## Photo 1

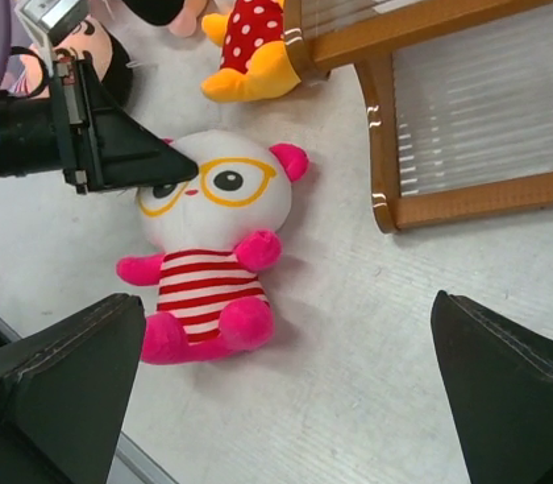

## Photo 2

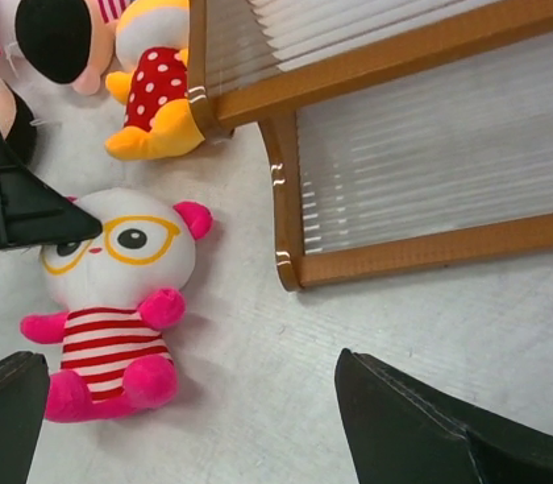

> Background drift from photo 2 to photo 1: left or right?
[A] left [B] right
B
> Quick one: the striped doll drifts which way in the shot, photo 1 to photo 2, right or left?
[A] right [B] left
B
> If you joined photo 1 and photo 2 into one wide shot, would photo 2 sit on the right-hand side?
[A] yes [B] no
A
